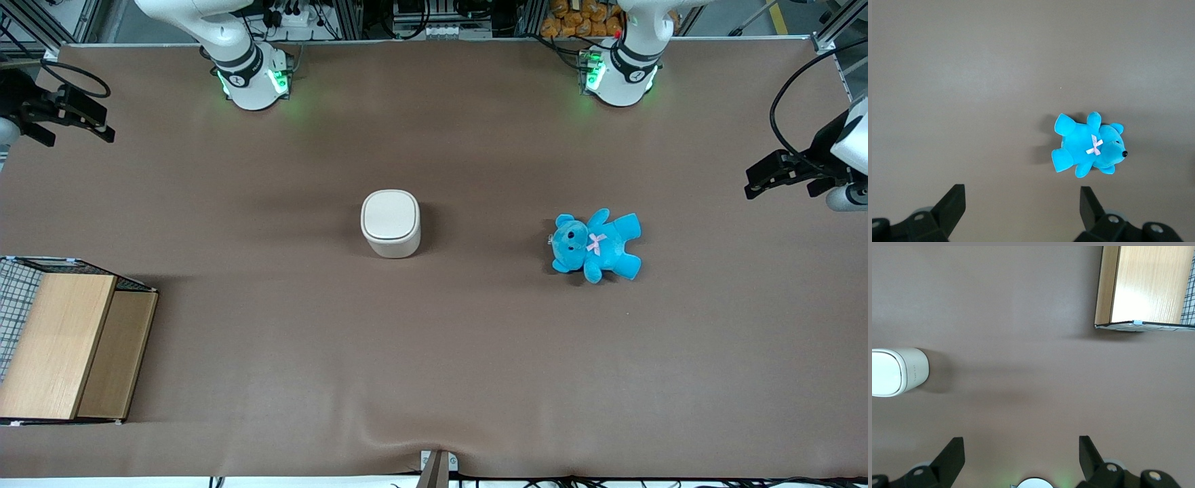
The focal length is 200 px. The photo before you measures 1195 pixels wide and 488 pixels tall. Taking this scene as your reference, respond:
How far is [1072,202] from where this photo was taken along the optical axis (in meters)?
0.596

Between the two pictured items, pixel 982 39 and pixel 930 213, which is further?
pixel 982 39

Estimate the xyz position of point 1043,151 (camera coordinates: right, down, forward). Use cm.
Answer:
(2.4, 8.0, 56.2)

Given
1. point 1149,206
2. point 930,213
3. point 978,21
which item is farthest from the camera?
point 1149,206

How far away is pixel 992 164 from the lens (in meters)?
0.574

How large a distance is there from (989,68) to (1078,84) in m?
0.248

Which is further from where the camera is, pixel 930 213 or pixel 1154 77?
pixel 1154 77

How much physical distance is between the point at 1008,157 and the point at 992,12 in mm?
392

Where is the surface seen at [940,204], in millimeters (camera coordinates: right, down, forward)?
(-56, 48, 115)

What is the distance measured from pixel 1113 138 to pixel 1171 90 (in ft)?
0.666

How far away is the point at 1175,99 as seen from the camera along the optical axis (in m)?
0.522

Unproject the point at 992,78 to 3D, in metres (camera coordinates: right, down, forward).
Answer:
(-0.117, -0.122, 0.533)

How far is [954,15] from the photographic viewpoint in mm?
508

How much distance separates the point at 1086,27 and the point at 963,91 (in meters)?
0.368

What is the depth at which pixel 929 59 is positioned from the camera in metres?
0.531

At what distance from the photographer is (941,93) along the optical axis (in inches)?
21.44

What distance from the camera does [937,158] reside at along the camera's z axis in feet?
1.894

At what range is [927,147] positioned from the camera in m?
0.572

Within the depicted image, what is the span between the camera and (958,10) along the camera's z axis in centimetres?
50.6

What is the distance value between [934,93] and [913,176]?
0.867ft

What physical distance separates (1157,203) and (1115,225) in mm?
604

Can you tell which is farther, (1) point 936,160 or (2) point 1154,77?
(1) point 936,160

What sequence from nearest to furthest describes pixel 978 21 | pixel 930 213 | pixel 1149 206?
1. pixel 930 213
2. pixel 978 21
3. pixel 1149 206
